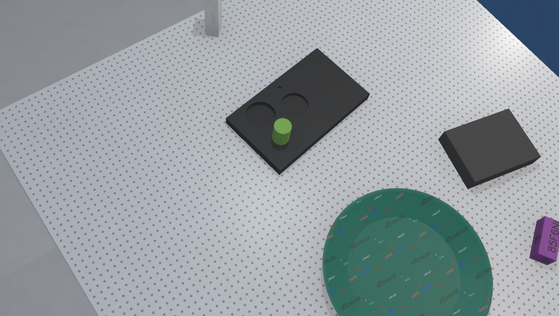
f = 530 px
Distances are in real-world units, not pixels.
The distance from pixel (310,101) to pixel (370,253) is 25 centimeters.
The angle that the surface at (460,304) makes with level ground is 25 degrees.
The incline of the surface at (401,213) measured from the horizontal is 24 degrees.
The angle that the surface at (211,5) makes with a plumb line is 0 degrees.
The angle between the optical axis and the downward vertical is 26 degrees.
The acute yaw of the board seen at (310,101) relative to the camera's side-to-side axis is 44 degrees.
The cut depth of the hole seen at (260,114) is 1 centimeter.
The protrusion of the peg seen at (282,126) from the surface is 4 centimeters.
